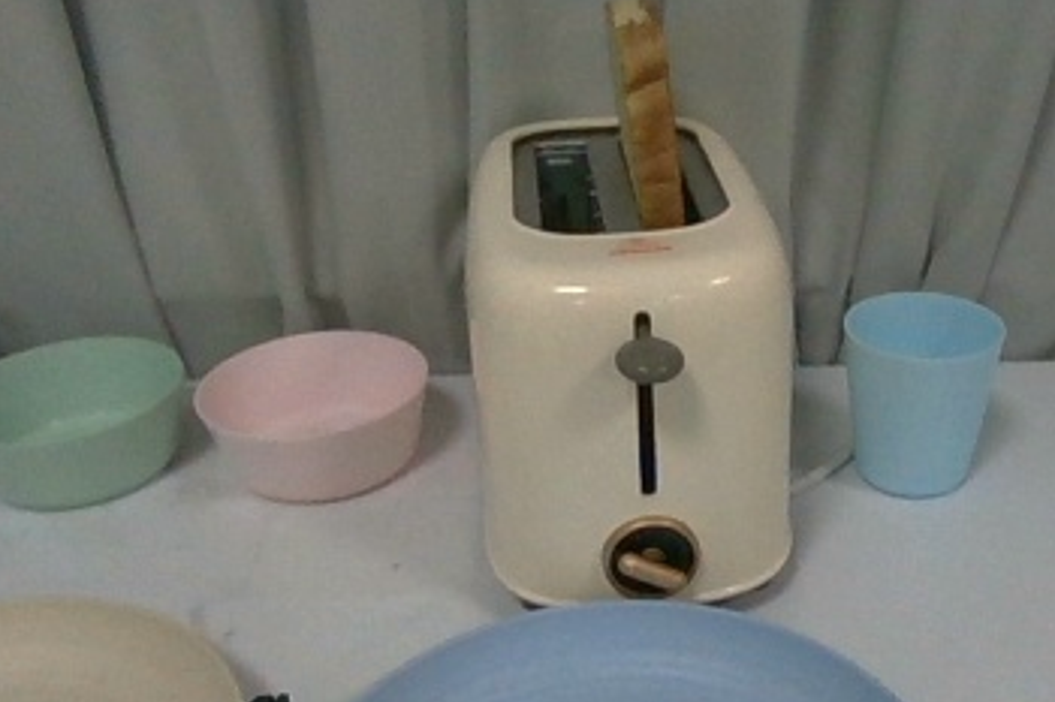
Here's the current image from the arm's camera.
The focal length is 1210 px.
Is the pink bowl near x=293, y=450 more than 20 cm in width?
No
